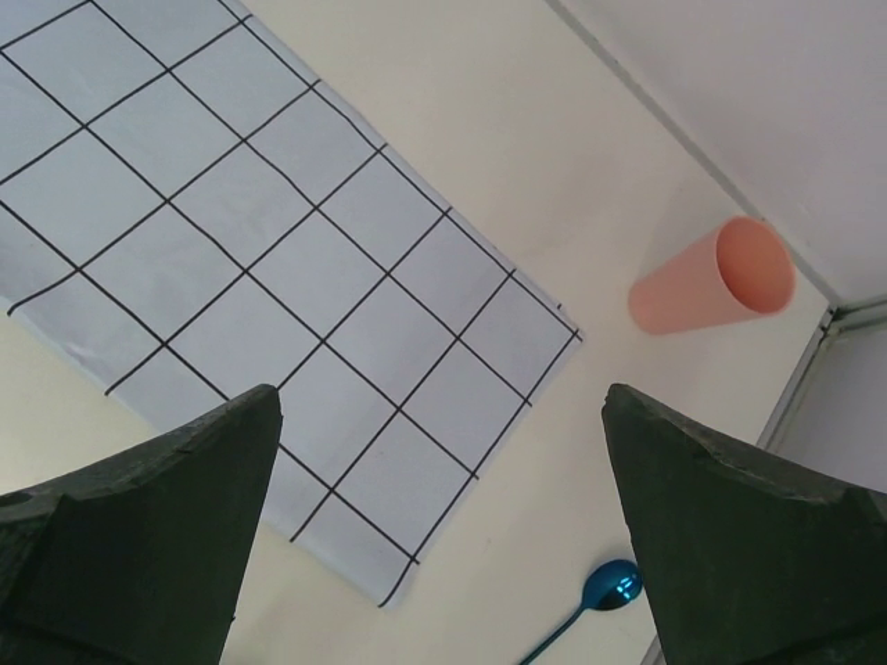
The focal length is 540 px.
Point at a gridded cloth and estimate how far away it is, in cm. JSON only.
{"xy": [214, 234], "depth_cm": 42.9}
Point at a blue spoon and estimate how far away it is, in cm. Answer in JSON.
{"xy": [614, 585], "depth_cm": 45.0}
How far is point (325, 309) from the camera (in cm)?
44.5
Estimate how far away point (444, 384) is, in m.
0.46
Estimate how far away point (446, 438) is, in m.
0.45
